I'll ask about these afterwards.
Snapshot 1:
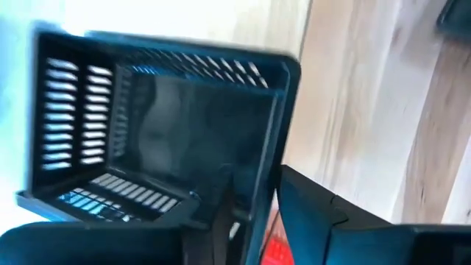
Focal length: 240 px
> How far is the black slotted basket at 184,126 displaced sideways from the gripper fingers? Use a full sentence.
With respect to the gripper tips, the lateral displacement of the black slotted basket at 184,126 is 2.0 inches to the left.
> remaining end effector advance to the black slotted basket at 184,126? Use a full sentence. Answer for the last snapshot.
Depth-wise, along the approach, the black slotted basket at 184,126 lies in front of the fingers by 2.9 inches.
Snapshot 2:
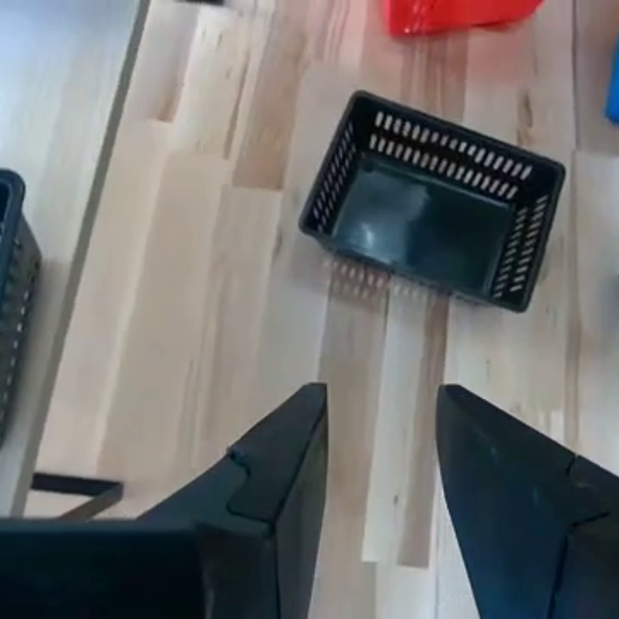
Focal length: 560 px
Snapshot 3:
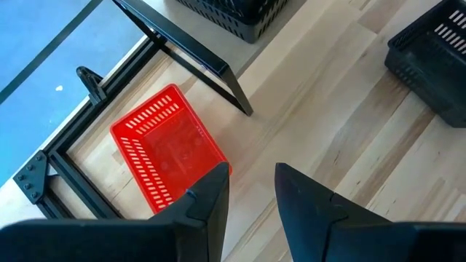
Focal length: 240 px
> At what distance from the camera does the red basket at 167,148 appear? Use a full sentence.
From where the picture was taken, the red basket at 167,148 is about 14.6 inches away.
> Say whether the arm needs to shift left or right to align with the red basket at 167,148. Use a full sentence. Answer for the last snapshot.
To line up with the red basket at 167,148, the gripper must shift left.
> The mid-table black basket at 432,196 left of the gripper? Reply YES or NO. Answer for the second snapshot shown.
NO
